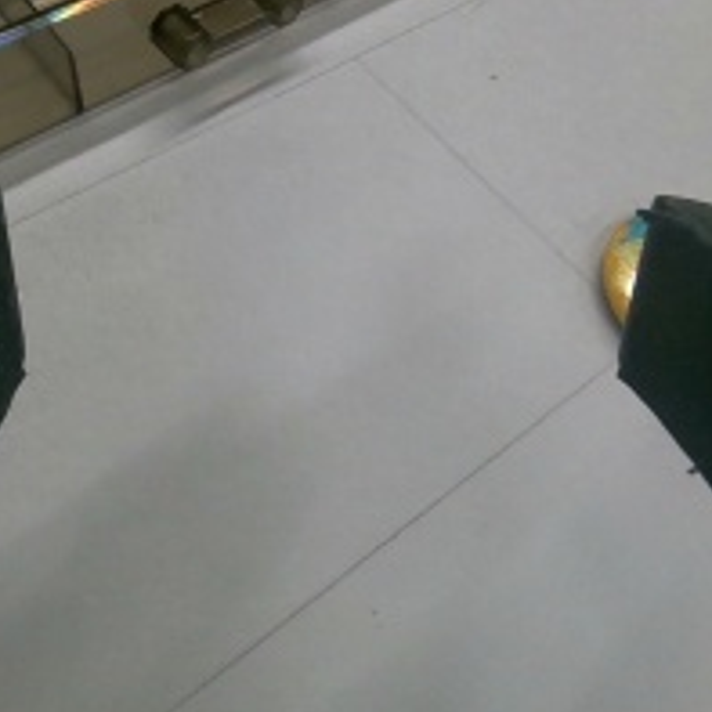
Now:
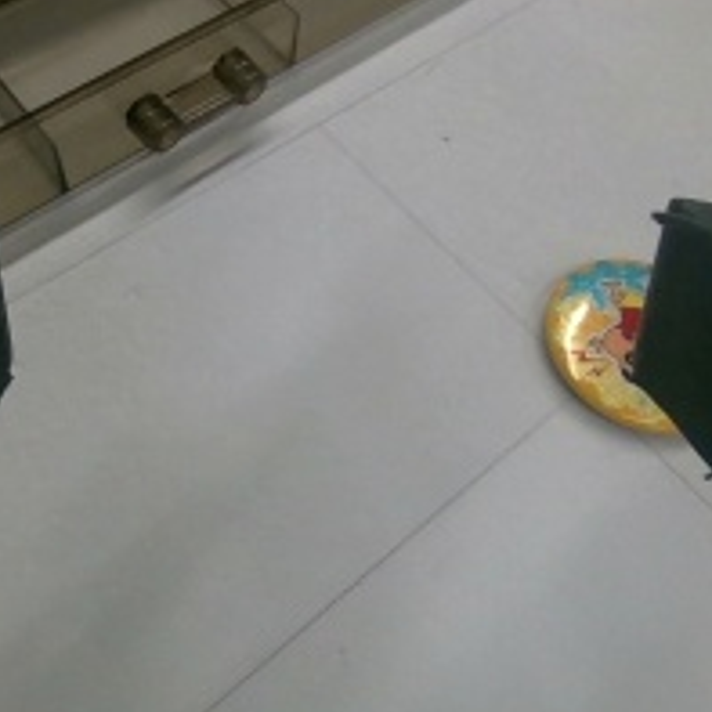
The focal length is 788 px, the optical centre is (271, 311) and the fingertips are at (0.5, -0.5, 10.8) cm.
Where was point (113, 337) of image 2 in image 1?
[127, 265]
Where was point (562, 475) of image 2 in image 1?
[616, 427]
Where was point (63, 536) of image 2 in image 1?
[67, 474]
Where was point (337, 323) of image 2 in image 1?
[374, 260]
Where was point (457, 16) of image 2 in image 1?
out of view
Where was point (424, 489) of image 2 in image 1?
[468, 439]
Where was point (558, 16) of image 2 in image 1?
out of view
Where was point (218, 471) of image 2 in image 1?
[241, 412]
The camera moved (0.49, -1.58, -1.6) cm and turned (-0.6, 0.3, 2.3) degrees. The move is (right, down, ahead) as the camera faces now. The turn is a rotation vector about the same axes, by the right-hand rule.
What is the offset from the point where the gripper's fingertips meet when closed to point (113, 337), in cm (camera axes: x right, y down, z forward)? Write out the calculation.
In image 1: (127, 265)
Lens distortion: small
Corrected for the turn = (127, 265) rotated by (0.6, -0.3, -2.3) degrees = (121, 263)
Disparity in y = 263 - 337 = -74 px
Pixels from centre = 263 - 311 = -48 px
Depth = (focal length * move down - pixels from centre * move ahead) / disparity = (788 * (-1.58) - (-48) * (-1.6)) / (-74) = (-1245.04 - 76.8) / (-74) = -1321.84 / (-74) = 17.9 cm
Right of the camera = (x - centre x) * depth / focal length = (113 - 271) * 17.9 / 788 = -3.6 cm
Down from the camera = (y - centre y) * depth / focal length = (337 - 311) * 17.9 / 788 = 0.6 cm
Offset = (right, down, depth) - fingertips = (-3.6, 0.6, 17.9) - (0.5, -0.5, 10.8) = (-4.1, 1.1, 7.1) cm
If I closed now, would that point be between the fingertips? no
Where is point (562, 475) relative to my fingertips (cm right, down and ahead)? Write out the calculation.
In image 1: (616, 427)
Lens distortion: small
Corrected for the turn = (616, 427) rotated by (0.6, -0.3, -2.3) degrees = (615, 405)
Disparity in y = 405 - 475 = -70 px
Pixels from centre = 405 - 311 = 94 px
Depth = (focal length * move down - pixels from centre * move ahead) / disparity = (788 * (-1.58) - 94 * (-1.6)) / (-70) = (-1245.04 - (-150.4)) / (-70) = -1094.64 / (-70) = 15.6 cm
Right of the camera = (x - centre x) * depth / focal length = (562 - 271) * 15.6 / 788 = 5.8 cm
Down from the camera = (y - centre y) * depth / focal length = (475 - 311) * 15.6 / 788 = 3.2 cm
Offset = (right, down, depth) - fingertips = (5.8, 3.2, 15.6) - (0.5, -0.5, 10.8) = (5.3, 3.7, 4.8) cm
If I closed now, would that point be between the fingertips? no
